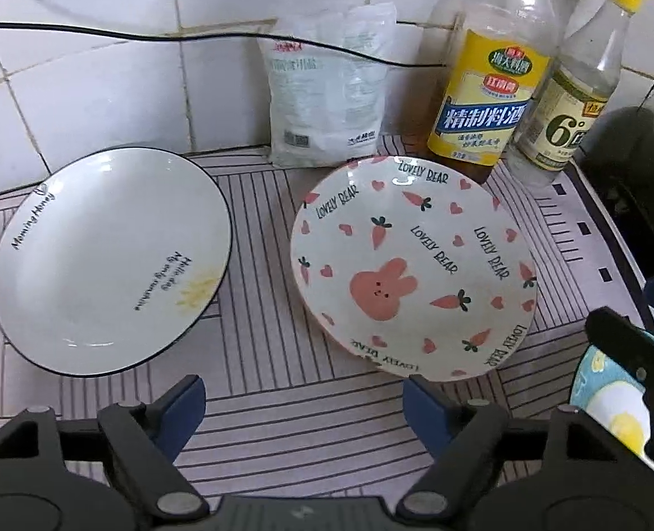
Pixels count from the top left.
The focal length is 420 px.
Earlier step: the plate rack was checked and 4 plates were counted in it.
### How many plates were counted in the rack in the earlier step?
4 plates

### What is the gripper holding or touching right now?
Nothing

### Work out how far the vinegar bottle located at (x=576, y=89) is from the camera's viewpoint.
About 30.4 cm

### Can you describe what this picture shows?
A black two-jawed gripper with blue pads is open in front of two plates on a striped mat, with a white bag and bottles standing against a tiled wall behind them.

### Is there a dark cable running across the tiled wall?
Yes, a black one

